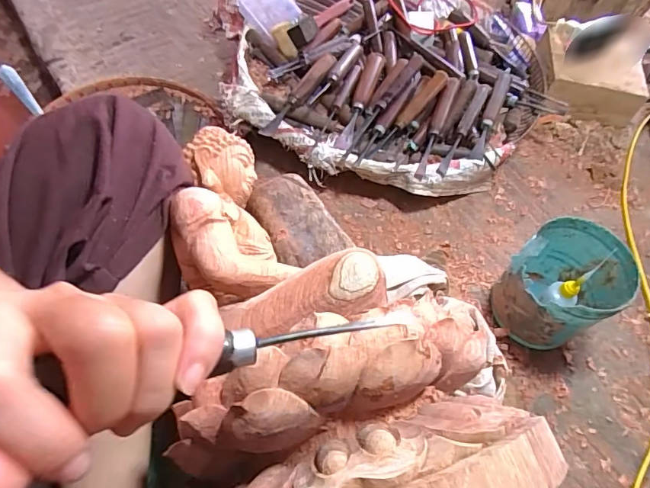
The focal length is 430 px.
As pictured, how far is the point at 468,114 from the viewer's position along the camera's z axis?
617 mm

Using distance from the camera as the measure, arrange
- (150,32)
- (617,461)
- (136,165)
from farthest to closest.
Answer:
1. (150,32)
2. (617,461)
3. (136,165)

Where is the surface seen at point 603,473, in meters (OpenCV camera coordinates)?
(0.290, 0.238, 0.439)

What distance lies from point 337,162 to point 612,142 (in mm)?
474

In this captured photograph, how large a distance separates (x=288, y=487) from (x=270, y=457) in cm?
3.5

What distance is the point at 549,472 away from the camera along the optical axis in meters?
0.23

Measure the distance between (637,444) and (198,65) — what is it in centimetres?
82.7

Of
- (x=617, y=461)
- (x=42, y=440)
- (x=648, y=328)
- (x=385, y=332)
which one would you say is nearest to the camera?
(x=42, y=440)

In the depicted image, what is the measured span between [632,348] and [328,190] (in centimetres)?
43.2

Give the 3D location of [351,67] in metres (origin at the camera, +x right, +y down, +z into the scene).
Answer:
(0.041, -0.264, 0.650)

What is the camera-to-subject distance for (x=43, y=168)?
33.6cm

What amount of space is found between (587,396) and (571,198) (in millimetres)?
294

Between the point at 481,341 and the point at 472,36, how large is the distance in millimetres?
633

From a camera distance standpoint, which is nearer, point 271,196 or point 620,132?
point 271,196

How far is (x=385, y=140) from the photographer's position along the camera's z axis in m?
0.60

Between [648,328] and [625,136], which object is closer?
[648,328]

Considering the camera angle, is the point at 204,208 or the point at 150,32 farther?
the point at 150,32

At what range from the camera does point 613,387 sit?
48.7cm

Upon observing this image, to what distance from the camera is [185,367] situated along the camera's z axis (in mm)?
150

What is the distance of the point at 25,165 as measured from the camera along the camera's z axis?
1.113 ft

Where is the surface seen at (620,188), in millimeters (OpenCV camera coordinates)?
(449, -84, 640)

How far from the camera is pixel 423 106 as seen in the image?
614 millimetres

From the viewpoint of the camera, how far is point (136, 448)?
0.35 m
